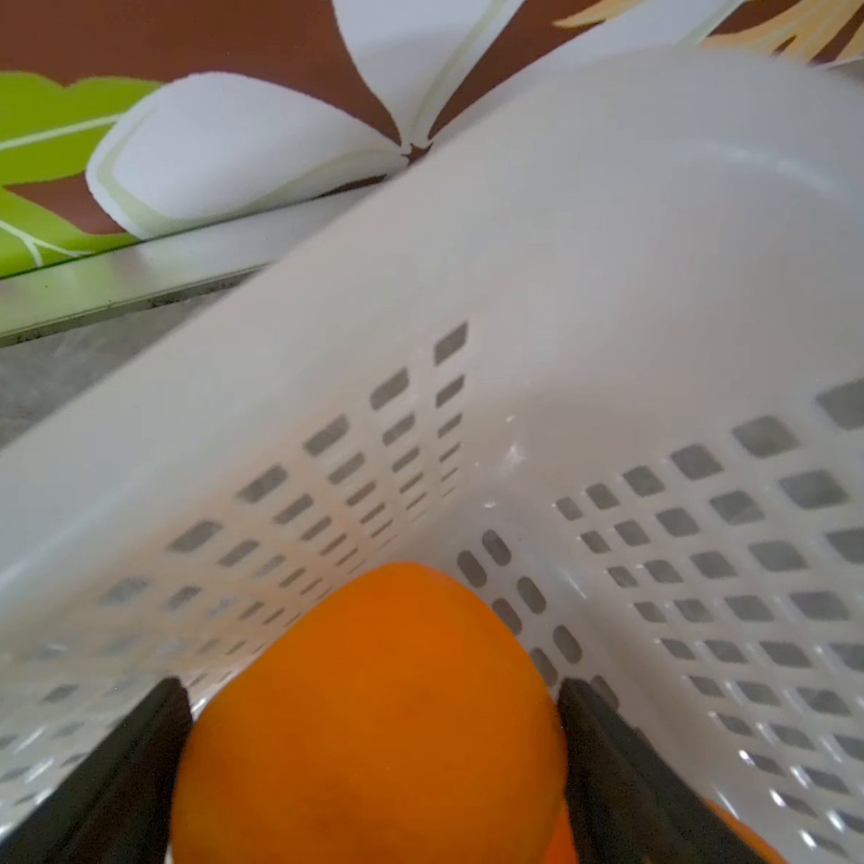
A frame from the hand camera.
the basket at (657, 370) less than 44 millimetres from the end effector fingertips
Nope.

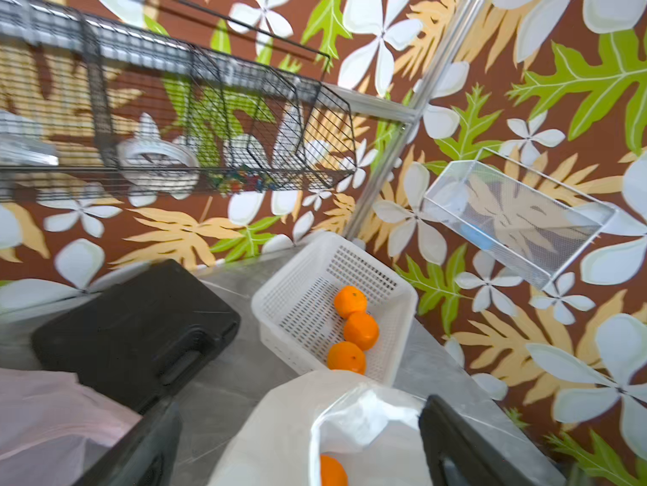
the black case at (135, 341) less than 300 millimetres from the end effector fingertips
Nope.

